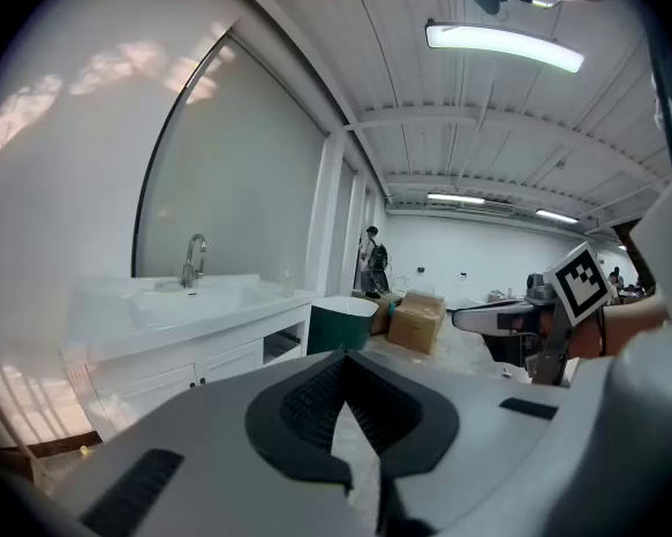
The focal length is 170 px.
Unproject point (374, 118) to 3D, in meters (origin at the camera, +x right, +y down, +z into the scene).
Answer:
(0.464, -1.889, 1.718)

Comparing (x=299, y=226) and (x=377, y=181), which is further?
(x=377, y=181)

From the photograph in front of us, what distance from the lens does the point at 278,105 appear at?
46.21 inches

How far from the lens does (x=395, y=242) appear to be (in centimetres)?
468.8

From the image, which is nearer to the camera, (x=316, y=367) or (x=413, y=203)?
(x=316, y=367)

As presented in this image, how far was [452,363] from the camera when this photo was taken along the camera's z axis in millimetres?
1678

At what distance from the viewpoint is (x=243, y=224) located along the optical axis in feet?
3.85

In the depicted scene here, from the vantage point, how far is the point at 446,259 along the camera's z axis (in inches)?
163.68

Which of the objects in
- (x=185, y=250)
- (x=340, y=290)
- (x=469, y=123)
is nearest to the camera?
(x=185, y=250)

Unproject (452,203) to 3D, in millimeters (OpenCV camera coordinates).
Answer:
(3029, -1686, 3813)

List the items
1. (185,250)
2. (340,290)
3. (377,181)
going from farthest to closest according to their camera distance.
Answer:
1. (377,181)
2. (340,290)
3. (185,250)

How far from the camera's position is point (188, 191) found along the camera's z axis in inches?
30.64

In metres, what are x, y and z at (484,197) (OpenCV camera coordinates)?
(3.459, -1.633, 3.082)

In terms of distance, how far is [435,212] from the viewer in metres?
4.10

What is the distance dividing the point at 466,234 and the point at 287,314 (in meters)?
5.00

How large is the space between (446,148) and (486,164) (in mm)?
875

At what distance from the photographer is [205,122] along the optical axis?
728 mm

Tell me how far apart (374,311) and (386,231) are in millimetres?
3599

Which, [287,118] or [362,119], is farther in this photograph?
[362,119]

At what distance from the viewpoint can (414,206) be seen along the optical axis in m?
4.41

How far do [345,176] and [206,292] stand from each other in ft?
8.43

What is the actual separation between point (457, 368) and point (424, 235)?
3646mm

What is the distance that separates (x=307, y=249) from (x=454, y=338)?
2.72 meters
